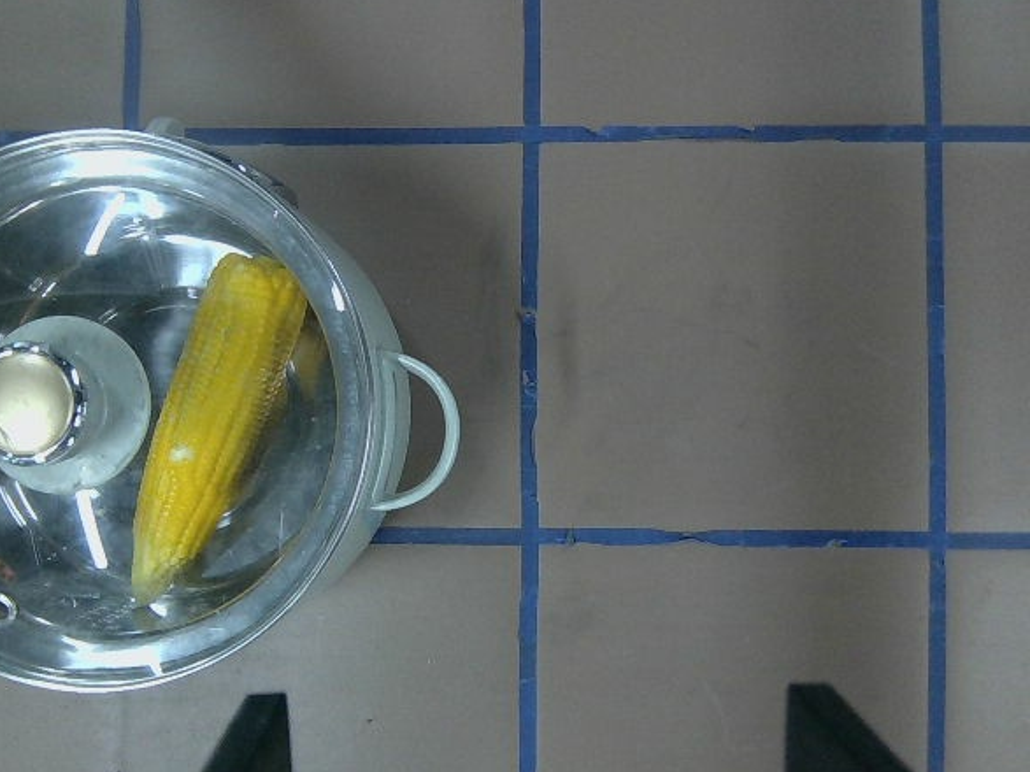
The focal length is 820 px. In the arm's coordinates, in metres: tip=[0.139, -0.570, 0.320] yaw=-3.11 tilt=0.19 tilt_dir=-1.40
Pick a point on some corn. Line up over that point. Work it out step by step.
Corn: pixel (223, 421)
Where the gripper would land: (510, 551)
Offset right in the image: about -0.138 m
Offset up in the image: about 0.072 m
Image right, in the arm's axes = (cos(yaw), sin(yaw)) = (cos(-3.11), sin(-3.11)) = (-1.000, -0.032)
Image up, in the arm's axes = (-sin(yaw), cos(yaw)) = (0.032, -1.000)
Move = offset right * image right + offset up * image up = -0.138 * (-1.000, -0.032) + 0.072 * (0.032, -1.000) = (0.140, -0.068) m
Goal = tip + move = (0.139, -0.570) + (0.140, -0.068) = (0.279, -0.638) m
Length of the move = sqrt(0.140^2 + (-0.068)^2) = 0.156 m
Lined up already (within 0.02 m)? 0.156 >= 0.02, so no
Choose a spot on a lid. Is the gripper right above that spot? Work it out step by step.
Lid: pixel (65, 567)
Where the gripper would land: (510, 551)
Offset right in the image: about -0.226 m
Offset up in the image: about 0.002 m
Image right, in the arm's axes = (cos(yaw), sin(yaw)) = (cos(-3.11), sin(-3.11)) = (-1.000, -0.032)
Image up, in the arm's axes = (-sin(yaw), cos(yaw)) = (0.032, -1.000)
Move = offset right * image right + offset up * image up = -0.226 * (-1.000, -0.032) + 0.002 * (0.032, -1.000) = (0.226, 0.005) m
Goal = tip + move = (0.139, -0.570) + (0.226, 0.005) = (0.365, -0.565) m
Length of the move = sqrt(0.226^2 + 0.005^2) = 0.226 m
Lined up (within 0.02 m)? 0.226 >= 0.02, so no
